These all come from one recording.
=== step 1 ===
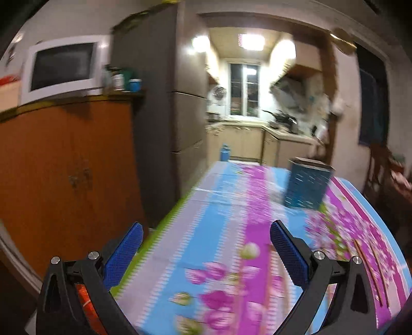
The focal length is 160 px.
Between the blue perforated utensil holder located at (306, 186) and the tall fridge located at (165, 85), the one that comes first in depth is the blue perforated utensil holder.
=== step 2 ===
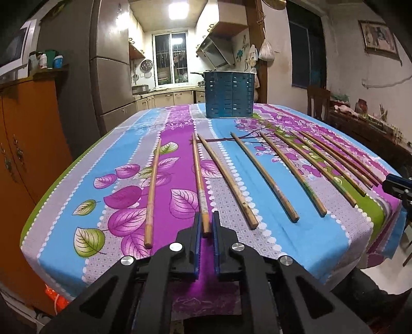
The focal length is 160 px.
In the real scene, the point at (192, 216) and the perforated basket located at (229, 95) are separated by 391 mm, point to point.
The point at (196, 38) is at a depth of 2614 mm.
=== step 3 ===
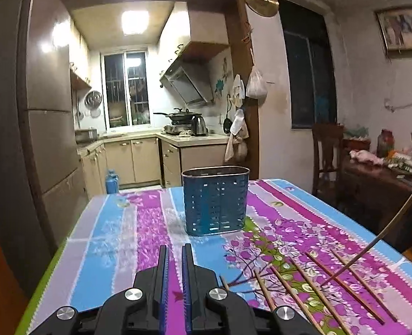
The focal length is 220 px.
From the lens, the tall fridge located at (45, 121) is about 790 mm away.
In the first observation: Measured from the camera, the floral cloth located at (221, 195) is 526 mm away.
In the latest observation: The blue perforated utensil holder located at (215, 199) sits 490 mm from the camera.
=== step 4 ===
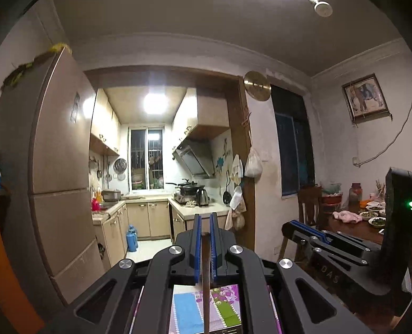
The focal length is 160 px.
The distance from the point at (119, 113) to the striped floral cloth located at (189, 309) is 3040 mm.
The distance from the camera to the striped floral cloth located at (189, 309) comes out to 366 mm.
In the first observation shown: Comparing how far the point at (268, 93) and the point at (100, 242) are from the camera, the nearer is the point at (100, 242).
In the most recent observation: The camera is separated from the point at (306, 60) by 1509 mm.
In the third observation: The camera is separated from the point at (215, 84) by 2365 mm.
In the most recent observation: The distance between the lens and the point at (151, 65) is 1205 mm.
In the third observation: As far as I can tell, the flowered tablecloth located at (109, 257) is 407 mm from the camera.
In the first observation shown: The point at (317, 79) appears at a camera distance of 1362 mm.
